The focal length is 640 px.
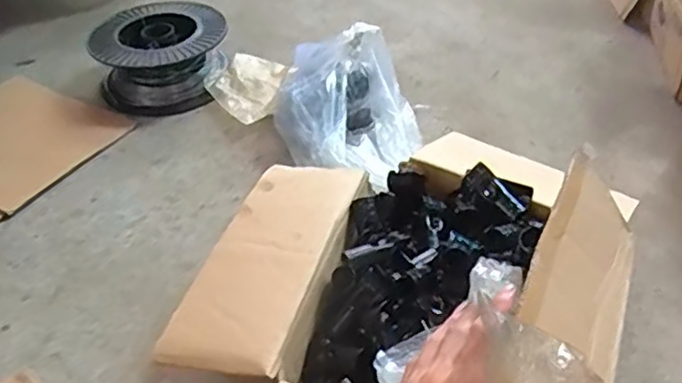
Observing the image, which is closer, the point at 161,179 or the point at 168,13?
the point at 161,179

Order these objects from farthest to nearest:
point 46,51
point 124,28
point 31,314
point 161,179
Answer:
1. point 46,51
2. point 124,28
3. point 161,179
4. point 31,314

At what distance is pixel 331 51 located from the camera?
101.1cm

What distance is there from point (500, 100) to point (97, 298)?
720mm

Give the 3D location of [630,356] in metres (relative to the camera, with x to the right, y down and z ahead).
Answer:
(0.335, 0.191, 0.736)

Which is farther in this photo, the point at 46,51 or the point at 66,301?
the point at 46,51

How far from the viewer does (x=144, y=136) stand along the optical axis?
3.584 feet

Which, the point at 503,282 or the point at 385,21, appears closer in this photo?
the point at 503,282

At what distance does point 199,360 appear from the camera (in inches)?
24.29

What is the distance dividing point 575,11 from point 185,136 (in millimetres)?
854

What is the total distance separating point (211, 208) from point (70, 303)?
22.7 centimetres

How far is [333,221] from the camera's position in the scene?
2.375ft

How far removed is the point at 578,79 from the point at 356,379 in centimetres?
79.7

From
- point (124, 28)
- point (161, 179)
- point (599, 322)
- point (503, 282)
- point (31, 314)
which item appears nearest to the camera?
point (503, 282)

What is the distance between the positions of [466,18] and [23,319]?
0.99 metres

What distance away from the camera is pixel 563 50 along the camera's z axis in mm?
1238

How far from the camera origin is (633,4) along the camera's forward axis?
1.29 m

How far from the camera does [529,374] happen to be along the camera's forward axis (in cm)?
41.2

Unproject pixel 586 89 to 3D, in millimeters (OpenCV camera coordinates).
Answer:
(443, -183, 1135)

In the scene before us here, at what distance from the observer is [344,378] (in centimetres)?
61.5

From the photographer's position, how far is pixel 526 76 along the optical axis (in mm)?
1169

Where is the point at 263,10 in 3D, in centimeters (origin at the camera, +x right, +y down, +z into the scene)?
(-17.0, -40.1, 141.0)

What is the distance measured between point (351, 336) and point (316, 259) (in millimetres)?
90
